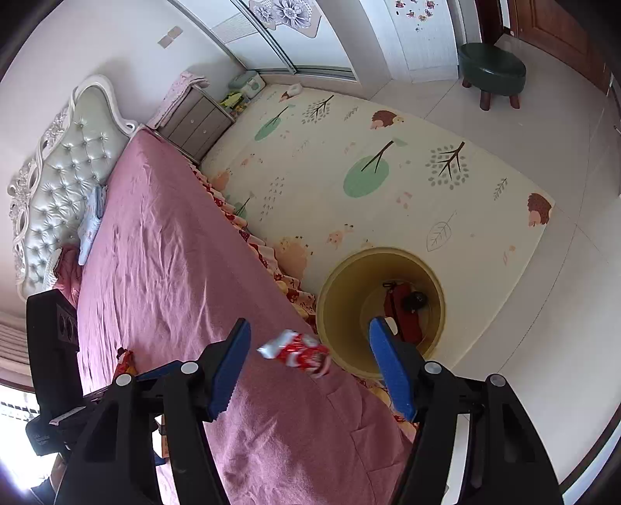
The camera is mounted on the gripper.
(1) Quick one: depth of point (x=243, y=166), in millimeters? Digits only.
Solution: 1244
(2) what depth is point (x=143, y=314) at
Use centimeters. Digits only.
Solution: 44.8
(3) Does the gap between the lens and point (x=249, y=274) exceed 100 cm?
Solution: nope
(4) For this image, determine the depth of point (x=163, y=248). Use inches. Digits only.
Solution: 18.8
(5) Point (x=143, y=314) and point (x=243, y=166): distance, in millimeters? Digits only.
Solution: 1035
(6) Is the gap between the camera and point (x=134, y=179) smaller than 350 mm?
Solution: nope
